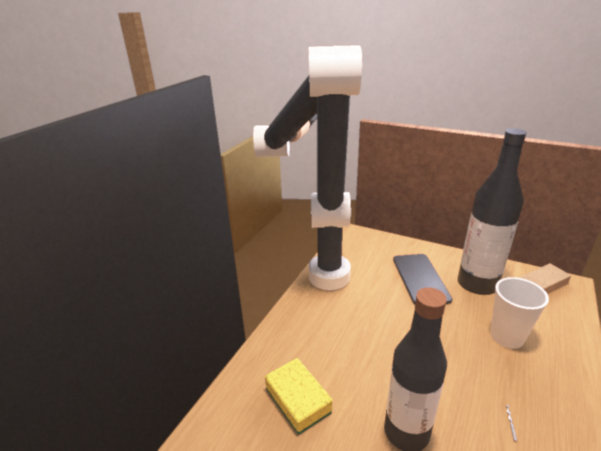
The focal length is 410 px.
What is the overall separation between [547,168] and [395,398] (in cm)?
63.9

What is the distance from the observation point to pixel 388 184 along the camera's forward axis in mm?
1043

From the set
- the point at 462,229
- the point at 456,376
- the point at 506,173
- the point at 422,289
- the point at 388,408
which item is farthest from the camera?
the point at 462,229

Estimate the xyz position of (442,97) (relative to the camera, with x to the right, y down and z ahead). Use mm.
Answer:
(914, -823, 2629)

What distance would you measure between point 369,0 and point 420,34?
1.189 ft

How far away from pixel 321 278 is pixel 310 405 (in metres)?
0.268

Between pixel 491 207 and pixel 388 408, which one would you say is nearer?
pixel 388 408

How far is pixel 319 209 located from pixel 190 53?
7.527 feet

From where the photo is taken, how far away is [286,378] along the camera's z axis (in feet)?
1.905

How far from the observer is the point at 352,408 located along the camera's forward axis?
57.1 centimetres

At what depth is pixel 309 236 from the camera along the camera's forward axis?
2.642 m

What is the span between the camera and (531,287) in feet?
2.120

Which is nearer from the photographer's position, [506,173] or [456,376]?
[456,376]

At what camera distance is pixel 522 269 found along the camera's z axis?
0.826 m

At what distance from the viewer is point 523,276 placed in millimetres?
772

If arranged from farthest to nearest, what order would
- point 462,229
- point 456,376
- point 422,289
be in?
point 462,229 → point 456,376 → point 422,289

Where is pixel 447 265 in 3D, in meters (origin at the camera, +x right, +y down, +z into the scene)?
(0.303, 0.082, 0.843)

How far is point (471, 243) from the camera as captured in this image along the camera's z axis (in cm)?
73.2

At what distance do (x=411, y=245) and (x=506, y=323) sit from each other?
0.306m

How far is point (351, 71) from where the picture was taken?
52.8 cm

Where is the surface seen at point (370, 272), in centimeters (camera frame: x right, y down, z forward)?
(14.2, 9.6, 82.9)

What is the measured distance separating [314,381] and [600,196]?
708 millimetres

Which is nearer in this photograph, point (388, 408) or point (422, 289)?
point (422, 289)
